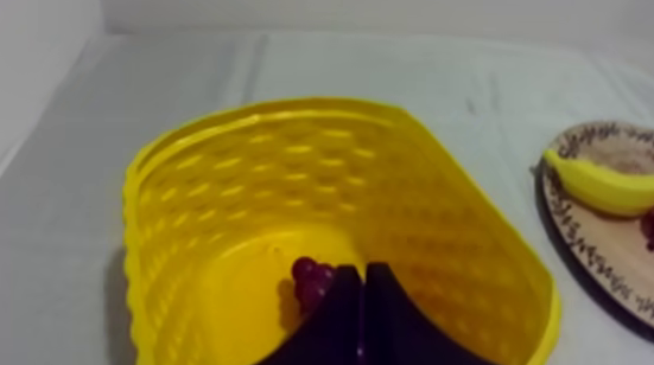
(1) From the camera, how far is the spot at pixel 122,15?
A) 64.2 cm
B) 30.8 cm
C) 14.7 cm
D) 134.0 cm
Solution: A
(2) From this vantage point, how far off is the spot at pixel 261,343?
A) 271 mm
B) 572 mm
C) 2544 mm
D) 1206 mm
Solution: A
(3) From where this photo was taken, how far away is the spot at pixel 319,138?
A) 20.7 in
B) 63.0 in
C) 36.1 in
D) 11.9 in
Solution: D
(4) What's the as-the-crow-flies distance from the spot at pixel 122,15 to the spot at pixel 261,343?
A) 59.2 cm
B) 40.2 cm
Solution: A
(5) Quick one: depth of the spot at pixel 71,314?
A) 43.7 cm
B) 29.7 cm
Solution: B
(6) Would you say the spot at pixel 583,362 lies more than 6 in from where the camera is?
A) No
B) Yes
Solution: B
